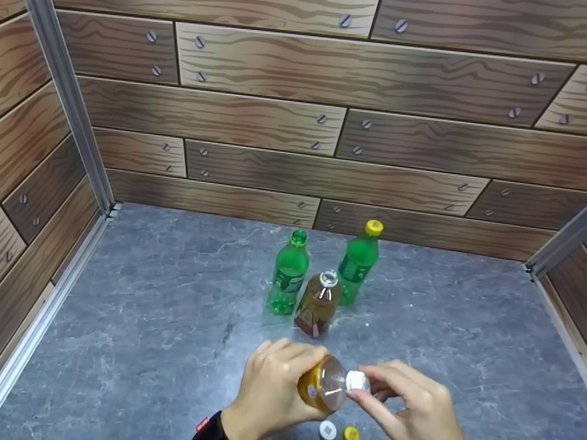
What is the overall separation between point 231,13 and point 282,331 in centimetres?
62.5

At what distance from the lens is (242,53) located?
622 mm

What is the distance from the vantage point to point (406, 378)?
40.6 cm

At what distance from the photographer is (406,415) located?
1.286ft

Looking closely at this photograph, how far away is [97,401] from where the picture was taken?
0.563m

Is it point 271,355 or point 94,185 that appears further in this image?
point 94,185

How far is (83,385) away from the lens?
0.577 meters

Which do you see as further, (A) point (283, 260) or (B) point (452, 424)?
(A) point (283, 260)

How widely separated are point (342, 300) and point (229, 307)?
0.259 m

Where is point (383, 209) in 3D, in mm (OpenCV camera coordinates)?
(222, -28, 878)

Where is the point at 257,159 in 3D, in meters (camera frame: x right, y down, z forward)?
(-0.086, -0.145, 0.791)

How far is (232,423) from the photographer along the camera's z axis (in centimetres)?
41.3

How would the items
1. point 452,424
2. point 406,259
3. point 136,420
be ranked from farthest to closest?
point 406,259, point 136,420, point 452,424

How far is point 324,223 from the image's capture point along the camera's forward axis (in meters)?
0.936

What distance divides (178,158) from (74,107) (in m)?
0.253

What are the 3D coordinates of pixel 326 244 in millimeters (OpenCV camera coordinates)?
(85, 65, 901)

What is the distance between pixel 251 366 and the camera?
1.472 feet

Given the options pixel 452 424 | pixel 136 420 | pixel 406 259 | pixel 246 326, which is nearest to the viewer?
pixel 452 424

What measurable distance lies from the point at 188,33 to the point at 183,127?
7.91 inches

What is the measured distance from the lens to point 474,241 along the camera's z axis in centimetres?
96.7

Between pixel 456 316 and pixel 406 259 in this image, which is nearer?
pixel 456 316

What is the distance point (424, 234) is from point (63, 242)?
937mm

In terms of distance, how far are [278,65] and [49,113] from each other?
1.609 feet
